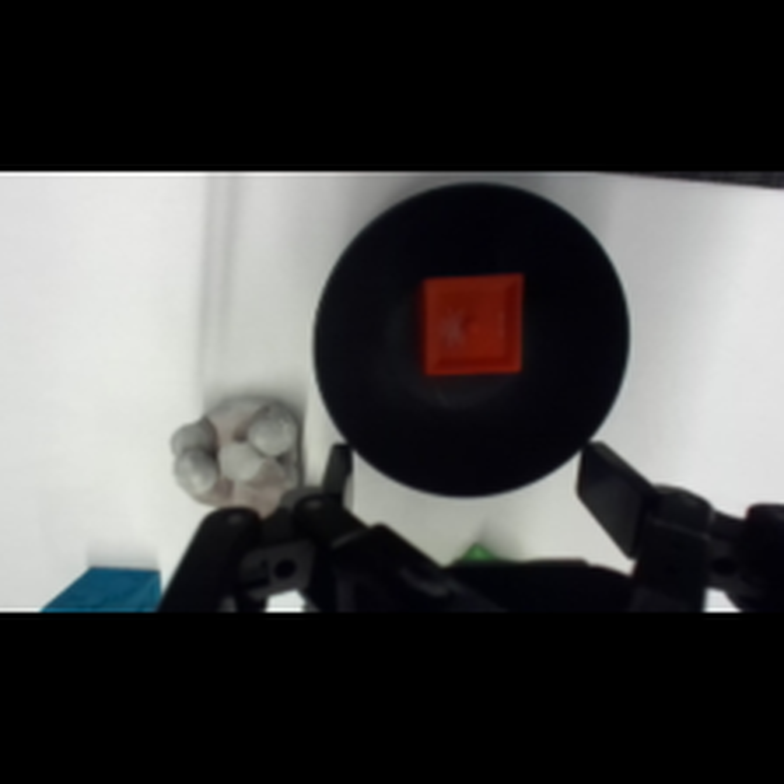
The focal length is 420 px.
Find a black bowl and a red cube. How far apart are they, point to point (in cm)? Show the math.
Black bowl: pixel (376, 404), depth: about 27.9 cm
Red cube: pixel (474, 327), depth: about 26.0 cm
Gap in the image plane: about 7.7 cm
Depth gap = 27.9 - 26.0 = 1.9 cm
Total distance = sqrt(gap in the image plane^2 + depth gap^2) = sqrt(7.7^2 + 1.9^2) = 7.9 cm
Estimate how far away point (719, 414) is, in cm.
30.1
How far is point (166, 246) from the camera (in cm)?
28.3
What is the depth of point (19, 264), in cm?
28.6
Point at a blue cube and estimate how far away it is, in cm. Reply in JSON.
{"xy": [106, 593], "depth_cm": 30.3}
